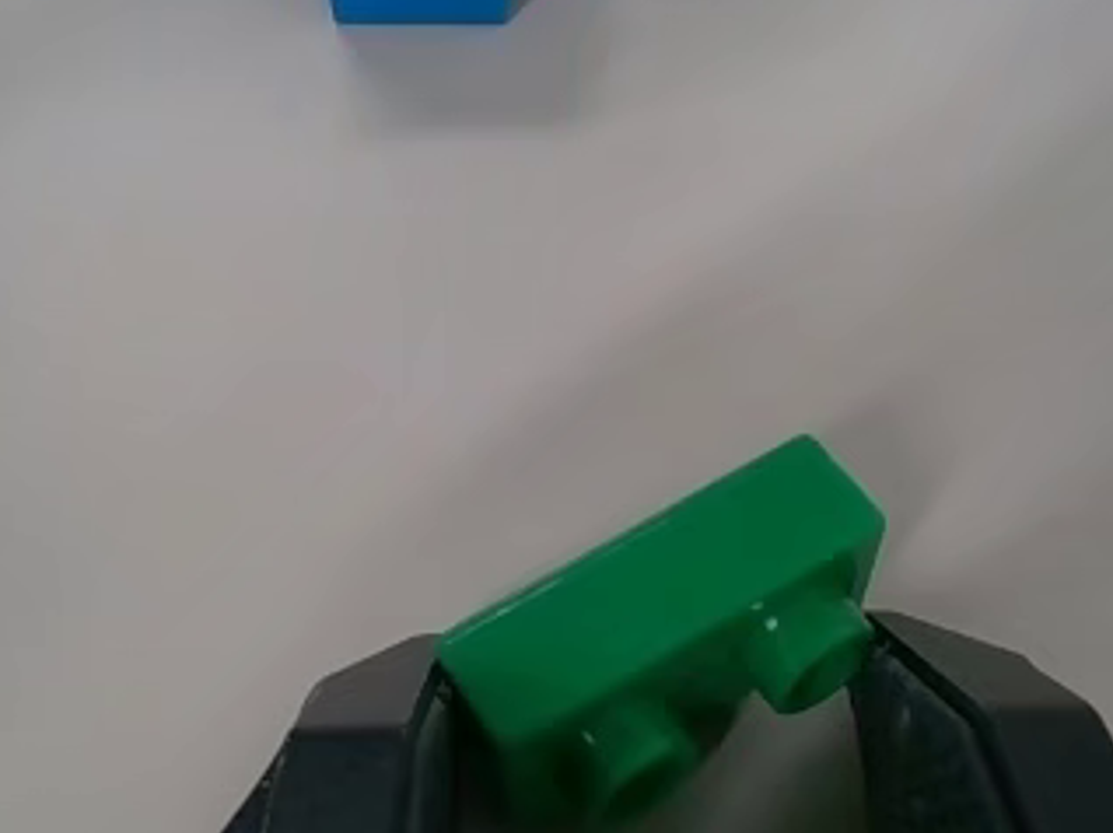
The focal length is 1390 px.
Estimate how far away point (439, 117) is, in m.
0.139
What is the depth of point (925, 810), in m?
0.082
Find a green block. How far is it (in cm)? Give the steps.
Position in the image: (663, 642)
Endpoints: (476, 758), (883, 531)
Apparent size = sqrt((883 - 476)^2 + (758 - 531)^2) = 466 px
Actual size: about 3.1 cm
Depth = focal length * actual size / apparent size = 1390 * 3.1 / 466 = 9.2 cm
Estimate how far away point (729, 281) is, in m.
0.127
